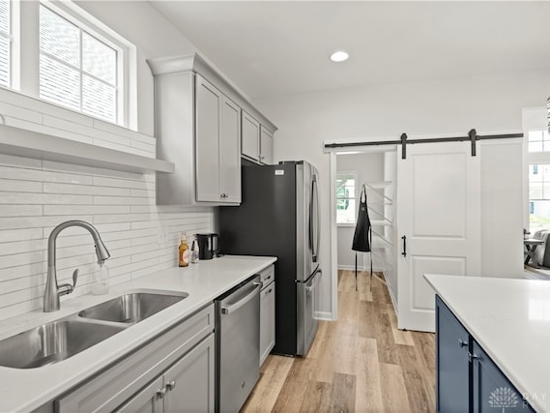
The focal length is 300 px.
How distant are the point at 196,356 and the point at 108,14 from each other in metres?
2.06

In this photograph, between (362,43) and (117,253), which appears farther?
(362,43)

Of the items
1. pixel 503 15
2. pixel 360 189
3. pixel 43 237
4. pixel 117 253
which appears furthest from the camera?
pixel 360 189

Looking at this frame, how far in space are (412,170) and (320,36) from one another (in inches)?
70.0

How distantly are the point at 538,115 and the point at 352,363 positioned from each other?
361cm

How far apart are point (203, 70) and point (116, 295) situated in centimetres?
162

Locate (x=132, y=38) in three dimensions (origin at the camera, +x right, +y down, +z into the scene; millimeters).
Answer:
(-958, -1139, 2081)

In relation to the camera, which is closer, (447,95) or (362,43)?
(362,43)

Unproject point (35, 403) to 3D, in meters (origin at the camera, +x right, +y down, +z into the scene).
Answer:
(-0.59, 0.49, 0.77)

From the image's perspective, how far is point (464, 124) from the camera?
327 cm

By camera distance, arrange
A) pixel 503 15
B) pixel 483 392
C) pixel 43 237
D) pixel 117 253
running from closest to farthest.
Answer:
1. pixel 483 392
2. pixel 43 237
3. pixel 117 253
4. pixel 503 15

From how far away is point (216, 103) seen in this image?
7.87ft

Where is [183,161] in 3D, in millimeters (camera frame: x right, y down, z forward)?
(-646, -321, 2158)

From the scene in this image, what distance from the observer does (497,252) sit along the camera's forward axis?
3215 millimetres

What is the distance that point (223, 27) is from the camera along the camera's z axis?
2.49 m

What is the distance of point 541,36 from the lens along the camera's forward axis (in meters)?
2.50

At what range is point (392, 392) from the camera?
2.19 metres

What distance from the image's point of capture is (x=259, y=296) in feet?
7.50

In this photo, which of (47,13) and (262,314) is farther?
(262,314)

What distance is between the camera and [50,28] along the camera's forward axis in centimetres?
164

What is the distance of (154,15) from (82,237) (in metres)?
1.70

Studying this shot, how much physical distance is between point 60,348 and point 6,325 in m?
0.22

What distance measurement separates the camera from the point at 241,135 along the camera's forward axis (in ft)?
9.37
